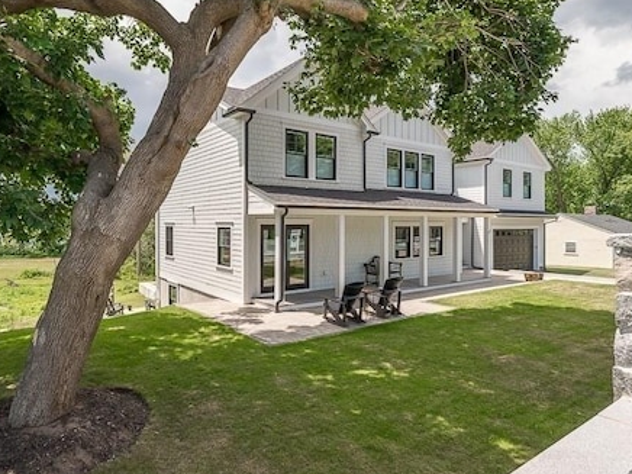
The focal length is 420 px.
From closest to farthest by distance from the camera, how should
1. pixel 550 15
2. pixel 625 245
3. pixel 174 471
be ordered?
pixel 625 245 → pixel 174 471 → pixel 550 15

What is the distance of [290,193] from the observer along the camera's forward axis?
1204 centimetres

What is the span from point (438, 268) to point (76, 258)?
51.3 feet

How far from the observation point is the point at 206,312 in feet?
36.3

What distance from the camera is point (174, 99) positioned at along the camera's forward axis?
190 inches

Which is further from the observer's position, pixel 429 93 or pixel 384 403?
pixel 429 93

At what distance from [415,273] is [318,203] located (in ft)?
24.0

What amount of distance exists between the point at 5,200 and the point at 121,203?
1103mm

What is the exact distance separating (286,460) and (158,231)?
14.8 m

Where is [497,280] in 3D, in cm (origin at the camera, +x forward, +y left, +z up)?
(1764, -726, -173)

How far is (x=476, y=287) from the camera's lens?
15.8 meters

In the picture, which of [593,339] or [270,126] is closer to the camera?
[593,339]

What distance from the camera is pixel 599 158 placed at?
4077 centimetres

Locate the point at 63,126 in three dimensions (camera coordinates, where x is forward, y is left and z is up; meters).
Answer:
(4.90, 3.15, 1.37)

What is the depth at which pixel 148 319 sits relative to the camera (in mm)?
10448

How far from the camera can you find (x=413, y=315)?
1109cm

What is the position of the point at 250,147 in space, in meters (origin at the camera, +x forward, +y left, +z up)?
(11.98, 1.96, 2.63)

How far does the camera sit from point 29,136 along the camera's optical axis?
16.8ft

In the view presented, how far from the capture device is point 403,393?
239 inches

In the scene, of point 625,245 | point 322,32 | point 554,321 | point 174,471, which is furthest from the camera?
point 554,321

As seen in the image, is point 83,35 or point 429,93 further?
point 429,93

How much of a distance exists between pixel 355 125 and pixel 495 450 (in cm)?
1161

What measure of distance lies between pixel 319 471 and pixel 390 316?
7.02 meters
